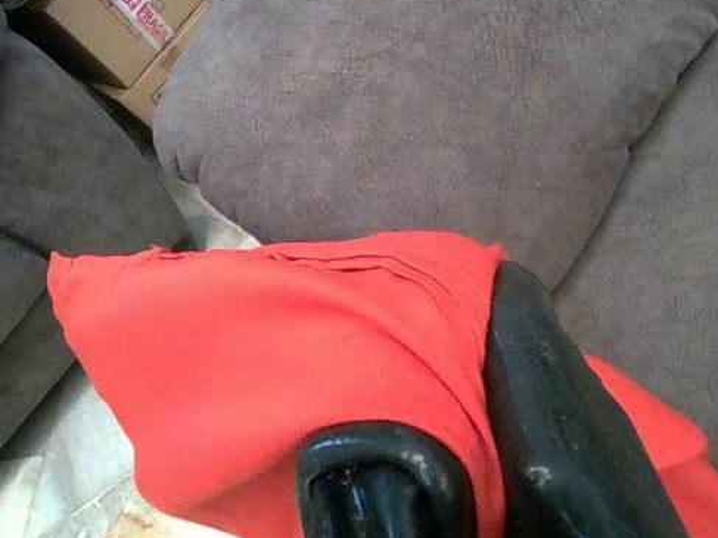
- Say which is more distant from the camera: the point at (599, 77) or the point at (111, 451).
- the point at (111, 451)
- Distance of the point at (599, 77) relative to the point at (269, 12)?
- 18.3 cm
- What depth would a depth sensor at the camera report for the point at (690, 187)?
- 32.5 cm
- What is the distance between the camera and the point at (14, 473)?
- 106.9 cm
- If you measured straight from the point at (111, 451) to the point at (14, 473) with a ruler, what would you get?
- 21.6 cm
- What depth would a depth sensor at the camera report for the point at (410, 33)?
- 29.3 cm
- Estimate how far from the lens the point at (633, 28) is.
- 30.9 cm
